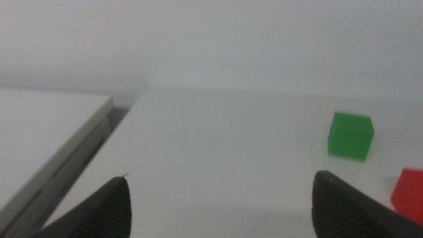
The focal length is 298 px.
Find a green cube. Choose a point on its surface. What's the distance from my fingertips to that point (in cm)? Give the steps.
Where the fingertips would meet: at (224, 192), depth ~ 11.9 cm
Green cube: at (350, 135), depth ~ 42.4 cm
Forward = object depth - fingertip depth = 42.4 - 11.9 = 30.5 cm
Right of the fingertips ~ 18.7 cm
Down from the fingertips ~ -0.8 cm
Total distance = sqrt(forward**2 + right**2 + down**2) = sqrt(30.5**2 + 18.7**2 + (-0.8)**2) = 35.8 cm
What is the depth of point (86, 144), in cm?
51.5
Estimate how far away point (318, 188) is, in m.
0.110
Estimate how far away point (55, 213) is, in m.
0.340
